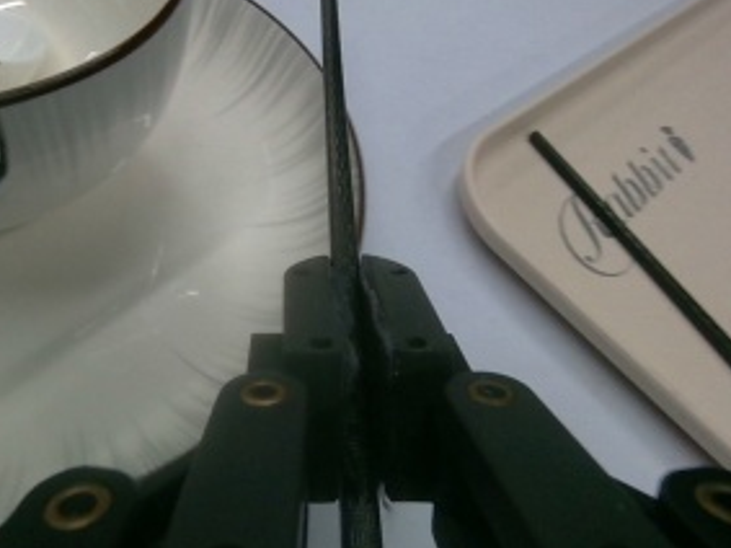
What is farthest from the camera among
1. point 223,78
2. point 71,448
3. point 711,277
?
point 711,277

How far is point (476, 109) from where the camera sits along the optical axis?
233 mm

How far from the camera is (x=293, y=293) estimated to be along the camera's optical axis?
9.3cm

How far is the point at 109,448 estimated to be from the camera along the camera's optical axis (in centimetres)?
11.6

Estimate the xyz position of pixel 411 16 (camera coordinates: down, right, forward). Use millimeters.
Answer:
(-114, 20, 252)

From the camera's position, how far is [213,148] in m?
0.17

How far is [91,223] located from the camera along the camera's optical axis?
14.7cm

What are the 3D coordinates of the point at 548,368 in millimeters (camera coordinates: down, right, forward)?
(28, 55, 178)

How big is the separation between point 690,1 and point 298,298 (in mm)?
318

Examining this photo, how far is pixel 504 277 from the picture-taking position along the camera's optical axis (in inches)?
7.52

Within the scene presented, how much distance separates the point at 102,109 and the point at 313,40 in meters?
0.14

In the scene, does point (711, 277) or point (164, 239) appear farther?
point (711, 277)

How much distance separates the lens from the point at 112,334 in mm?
134

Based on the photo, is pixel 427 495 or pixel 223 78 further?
pixel 223 78

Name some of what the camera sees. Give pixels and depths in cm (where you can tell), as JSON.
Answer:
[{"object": "white bowl", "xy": [68, 115], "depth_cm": 9.0}, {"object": "white plate", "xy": [133, 347], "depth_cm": 13.3}, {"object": "thin black chopstick", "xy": [334, 115]}]

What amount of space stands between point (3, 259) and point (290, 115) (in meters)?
0.09

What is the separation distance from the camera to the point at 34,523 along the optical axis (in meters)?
0.05

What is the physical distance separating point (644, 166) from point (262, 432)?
22.5 centimetres
